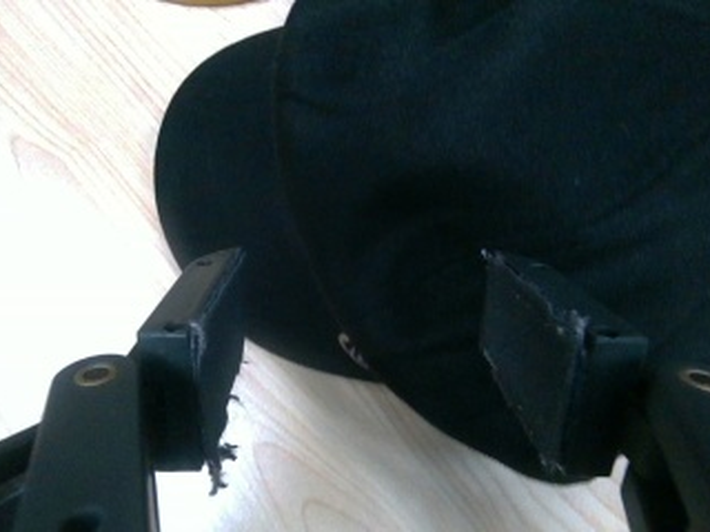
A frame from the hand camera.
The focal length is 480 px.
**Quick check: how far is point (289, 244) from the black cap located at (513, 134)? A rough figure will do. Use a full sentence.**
A straight line from point (289, 244) to the black cap located at (513, 134) would be 4 inches long.

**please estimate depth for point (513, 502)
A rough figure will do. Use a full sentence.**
Point (513, 502) has a depth from the camera of 8 inches.

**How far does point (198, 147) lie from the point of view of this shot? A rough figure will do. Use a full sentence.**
The range from the camera to point (198, 147) is 8 inches.

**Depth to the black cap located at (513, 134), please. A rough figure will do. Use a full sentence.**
From the viewpoint of this photo, the black cap located at (513, 134) is 5 inches away.

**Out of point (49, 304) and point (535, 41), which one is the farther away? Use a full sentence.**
Of point (49, 304) and point (535, 41), the one with the larger depth is point (49, 304).

